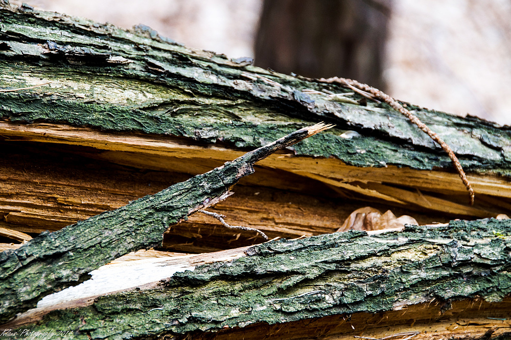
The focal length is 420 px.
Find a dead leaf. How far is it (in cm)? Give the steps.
Pixel: (374, 220)
Edge pixels: (345, 221), (415, 220)
Size in the image = √((415 − 345)² + (221 − 220)²) = 70 px
Physical size ≈ 6.0 cm
Distance = focal length × physical size / size in the image = 420 × 6.0 / 70 = 36.0 cm
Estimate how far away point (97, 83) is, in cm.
31.8
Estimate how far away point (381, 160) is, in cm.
33.9
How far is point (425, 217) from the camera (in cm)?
38.0
